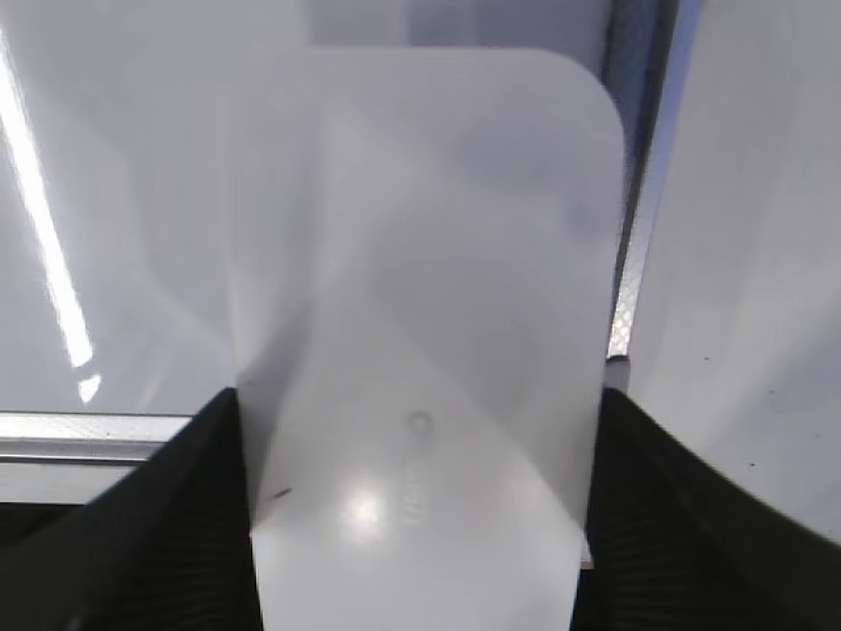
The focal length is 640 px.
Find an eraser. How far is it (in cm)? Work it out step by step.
Pixel: (432, 291)
Opposite edges: (237, 339), (605, 339)
Size in the image = 605 - 237 = 368 px
Actual size ≈ 5.8 cm
Depth = focal length × actual size / size in the image = 640 × 5.8 / 368 = 10.1 cm
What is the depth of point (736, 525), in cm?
7.6
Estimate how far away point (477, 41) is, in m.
0.153
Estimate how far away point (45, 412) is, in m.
0.212
